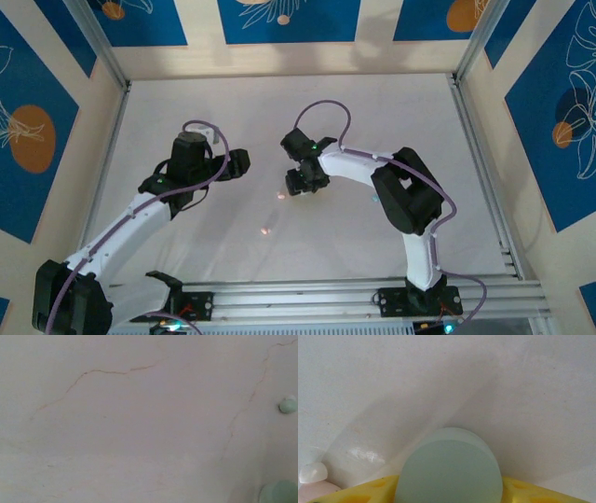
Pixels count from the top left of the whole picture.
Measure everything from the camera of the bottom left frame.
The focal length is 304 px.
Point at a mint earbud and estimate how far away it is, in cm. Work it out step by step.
Location: (289, 404)
Edge pixels: (279, 410), (297, 401)
Span in the image = sqrt((297 - 279)**2 + (410 - 401)**2) = 20 px
True span ~ 2.4 cm
Depth = focal length * true span / span in the image = 304 * 2.4 / 20 = 36.5 cm
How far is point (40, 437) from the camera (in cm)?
24.4
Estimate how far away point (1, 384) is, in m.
0.246
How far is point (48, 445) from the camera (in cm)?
24.4
